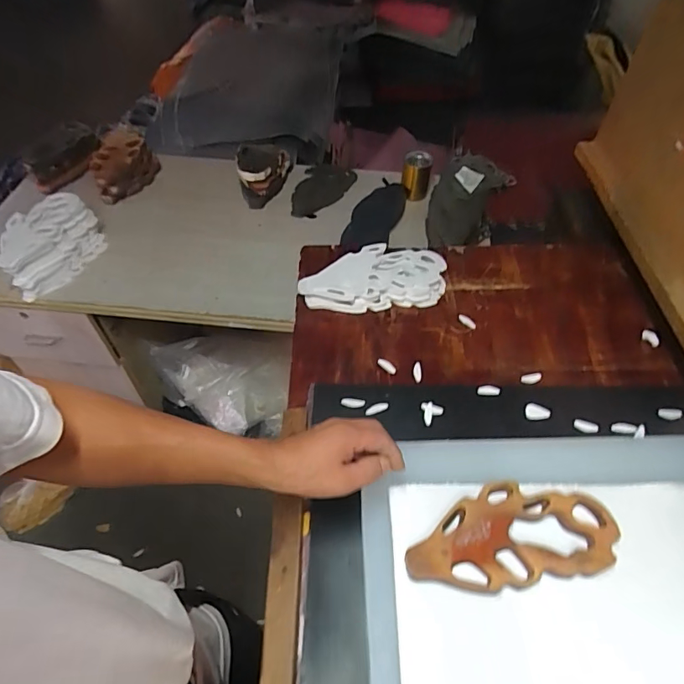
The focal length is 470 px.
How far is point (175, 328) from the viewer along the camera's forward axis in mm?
1225

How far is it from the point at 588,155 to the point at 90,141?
1.268 metres

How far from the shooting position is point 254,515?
1406 mm

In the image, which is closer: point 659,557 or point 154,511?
point 659,557

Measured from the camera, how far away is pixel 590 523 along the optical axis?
0.491 metres

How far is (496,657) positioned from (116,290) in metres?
0.957

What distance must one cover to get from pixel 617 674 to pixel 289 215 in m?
1.041

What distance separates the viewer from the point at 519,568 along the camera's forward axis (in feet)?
1.531

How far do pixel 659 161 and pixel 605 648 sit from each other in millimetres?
677

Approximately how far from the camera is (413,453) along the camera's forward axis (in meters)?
0.567

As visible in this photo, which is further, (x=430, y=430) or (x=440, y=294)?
(x=440, y=294)

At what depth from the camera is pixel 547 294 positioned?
2.598 ft

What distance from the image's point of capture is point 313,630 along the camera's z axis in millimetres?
458

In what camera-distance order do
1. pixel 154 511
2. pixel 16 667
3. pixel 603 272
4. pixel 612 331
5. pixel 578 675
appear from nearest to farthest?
pixel 16 667 → pixel 578 675 → pixel 612 331 → pixel 603 272 → pixel 154 511

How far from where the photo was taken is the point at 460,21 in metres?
2.361

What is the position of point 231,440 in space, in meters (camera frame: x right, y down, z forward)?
(-0.104, 0.094, 0.434)

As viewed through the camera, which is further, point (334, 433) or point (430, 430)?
point (430, 430)

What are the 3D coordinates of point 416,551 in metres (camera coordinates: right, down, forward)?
(0.077, 0.219, 0.469)

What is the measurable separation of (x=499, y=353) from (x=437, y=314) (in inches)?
4.67

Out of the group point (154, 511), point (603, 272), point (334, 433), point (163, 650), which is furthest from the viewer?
point (154, 511)

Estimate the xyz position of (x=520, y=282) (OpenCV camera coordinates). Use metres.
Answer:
(0.307, -0.099, 0.813)

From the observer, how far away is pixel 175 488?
1.402 metres

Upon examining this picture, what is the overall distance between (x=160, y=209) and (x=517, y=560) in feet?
3.614
